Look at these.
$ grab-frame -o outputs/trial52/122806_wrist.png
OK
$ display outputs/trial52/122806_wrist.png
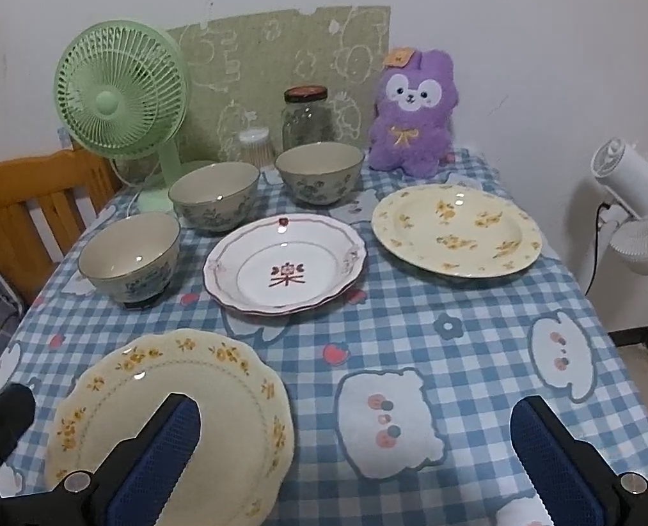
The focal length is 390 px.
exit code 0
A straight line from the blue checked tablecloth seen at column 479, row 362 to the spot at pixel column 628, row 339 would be 125.1 centimetres long.
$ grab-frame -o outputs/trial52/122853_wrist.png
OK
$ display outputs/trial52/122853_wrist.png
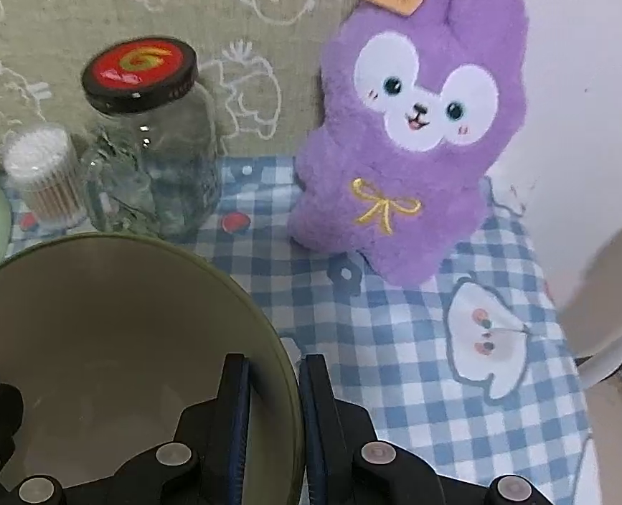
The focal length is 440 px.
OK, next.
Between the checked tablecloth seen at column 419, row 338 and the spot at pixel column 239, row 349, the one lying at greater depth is the checked tablecloth seen at column 419, row 338.
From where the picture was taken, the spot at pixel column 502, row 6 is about 22.7 centimetres away.
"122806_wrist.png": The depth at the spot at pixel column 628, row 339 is 110.3 centimetres.
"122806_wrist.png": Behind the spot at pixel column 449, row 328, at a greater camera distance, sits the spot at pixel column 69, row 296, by 8.7 centimetres.
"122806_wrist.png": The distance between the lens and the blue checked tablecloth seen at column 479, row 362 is 32.5 centimetres.
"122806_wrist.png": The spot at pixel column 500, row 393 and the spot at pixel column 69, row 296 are 51.9 centimetres apart.
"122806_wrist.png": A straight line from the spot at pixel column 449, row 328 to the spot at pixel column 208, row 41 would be 61.3 centimetres long.
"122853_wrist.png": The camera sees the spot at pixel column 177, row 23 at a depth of 27.4 centimetres.
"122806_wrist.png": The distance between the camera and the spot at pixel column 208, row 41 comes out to 60.2 centimetres.
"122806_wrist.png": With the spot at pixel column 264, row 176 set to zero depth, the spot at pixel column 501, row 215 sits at -19.1 centimetres.
